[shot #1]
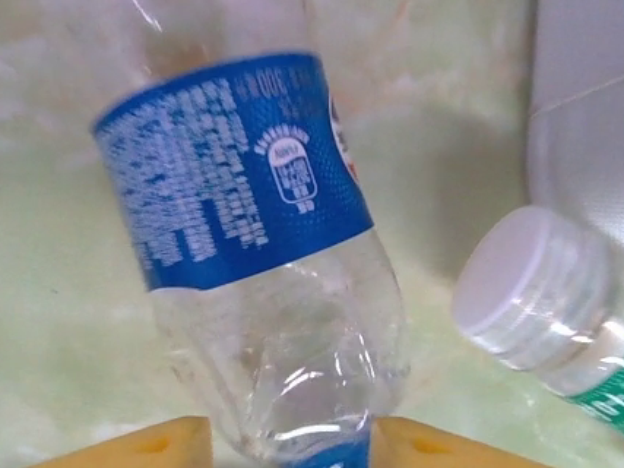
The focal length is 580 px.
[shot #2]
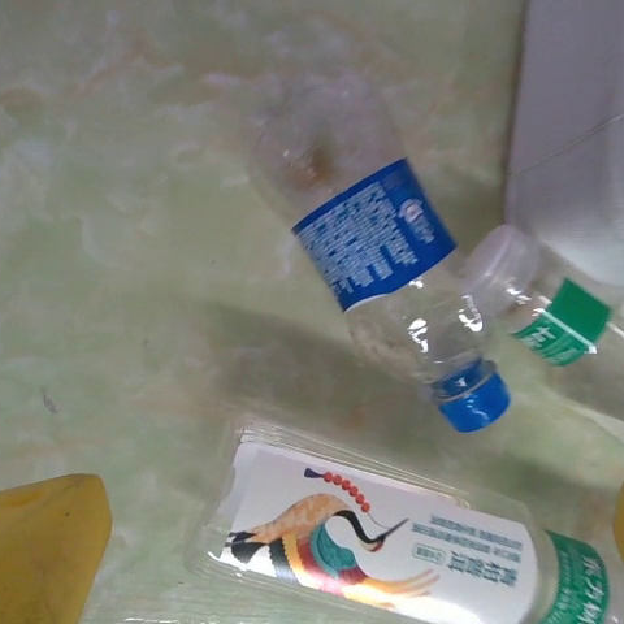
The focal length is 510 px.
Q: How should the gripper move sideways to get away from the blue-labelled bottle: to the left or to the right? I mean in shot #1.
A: Right.
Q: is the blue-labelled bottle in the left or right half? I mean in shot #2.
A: Right.
